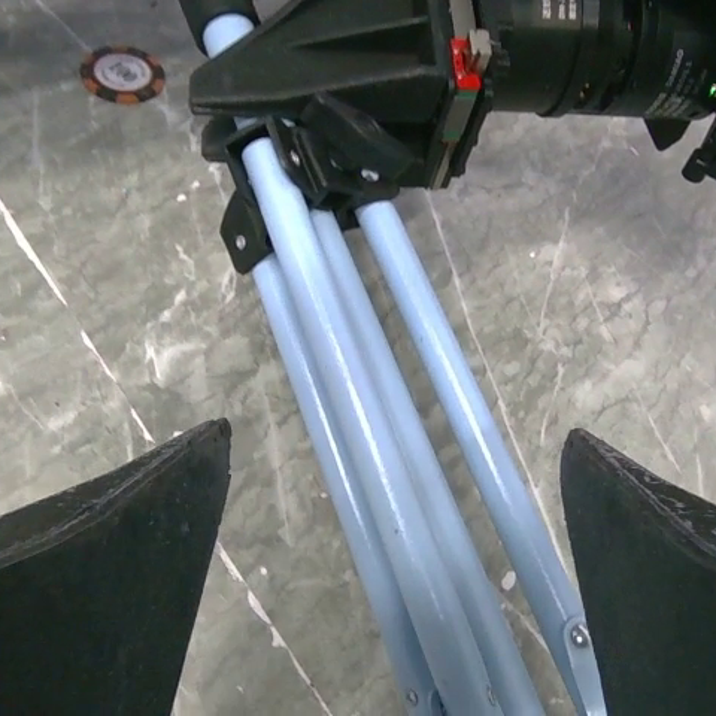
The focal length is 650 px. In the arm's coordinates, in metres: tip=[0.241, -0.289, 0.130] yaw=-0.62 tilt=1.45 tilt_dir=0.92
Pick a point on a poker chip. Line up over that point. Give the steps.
Poker chip: at (121, 70)
Spot straight below the gripper: (371, 475)
Offset right in the image ≈ -0.127 m
Offset up in the image ≈ 0.236 m
Image right, in the arm's axes = (cos(yaw), sin(yaw)) = (cos(-0.62), sin(-0.62)) = (0.814, -0.581)
Image up, in the arm's axes = (-sin(yaw), cos(yaw)) = (0.581, 0.814)
Move = offset right · image right + offset up · image up = -0.127 · (0.814, -0.581) + 0.236 · (0.581, 0.814) = (0.034, 0.266) m
New position = tip + move = (0.241, -0.289) + (0.034, 0.266) = (0.275, -0.023) m
Length of the move = √(0.034² + 0.266²) = 0.268 m
Lined up already (within 0.02 m)? 0.268 ≥ 0.02, so no
